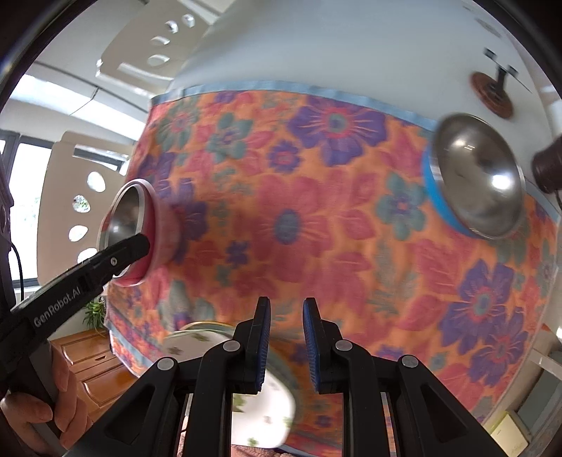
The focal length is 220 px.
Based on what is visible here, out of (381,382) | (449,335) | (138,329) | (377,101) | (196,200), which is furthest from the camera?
(138,329)

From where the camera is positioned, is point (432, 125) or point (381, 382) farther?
point (432, 125)

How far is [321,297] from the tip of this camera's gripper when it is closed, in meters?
0.103

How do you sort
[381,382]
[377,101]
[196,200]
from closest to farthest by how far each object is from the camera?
[381,382] → [377,101] → [196,200]

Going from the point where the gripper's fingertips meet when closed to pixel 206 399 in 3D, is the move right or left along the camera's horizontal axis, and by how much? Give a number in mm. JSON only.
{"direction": "left", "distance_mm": 23}

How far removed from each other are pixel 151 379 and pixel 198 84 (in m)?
0.414

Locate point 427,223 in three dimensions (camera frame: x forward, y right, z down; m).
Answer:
(0.188, 0.151, -0.027)

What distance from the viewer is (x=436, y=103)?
179mm

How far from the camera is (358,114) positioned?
20.6cm

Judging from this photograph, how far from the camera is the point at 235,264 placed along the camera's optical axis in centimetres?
25.0

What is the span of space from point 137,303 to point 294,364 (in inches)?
11.07

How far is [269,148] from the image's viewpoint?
23.6 cm

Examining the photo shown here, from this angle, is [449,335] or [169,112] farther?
[169,112]

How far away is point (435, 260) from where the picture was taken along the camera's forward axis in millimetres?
186

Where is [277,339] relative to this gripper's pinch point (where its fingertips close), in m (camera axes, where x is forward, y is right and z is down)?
(0.108, -0.007, 0.069)

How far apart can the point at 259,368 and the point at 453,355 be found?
0.251 metres

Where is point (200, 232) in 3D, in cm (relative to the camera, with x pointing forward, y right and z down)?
(26.3, -10.5, -2.1)

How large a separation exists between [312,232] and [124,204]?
260 millimetres

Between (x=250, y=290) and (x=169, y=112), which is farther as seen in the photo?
(x=169, y=112)

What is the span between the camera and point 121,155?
0.368 m

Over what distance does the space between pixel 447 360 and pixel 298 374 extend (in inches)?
7.36

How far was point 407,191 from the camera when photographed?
194 millimetres

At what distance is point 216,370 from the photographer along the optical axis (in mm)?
63

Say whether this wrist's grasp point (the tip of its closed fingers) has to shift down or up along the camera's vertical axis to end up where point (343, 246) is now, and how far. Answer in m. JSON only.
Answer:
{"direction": "up", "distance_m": 0.039}

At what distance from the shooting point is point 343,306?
21.6 cm

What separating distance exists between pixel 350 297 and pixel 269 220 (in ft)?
0.393

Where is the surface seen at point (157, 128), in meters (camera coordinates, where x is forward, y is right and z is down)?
(0.289, -0.218, -0.211)
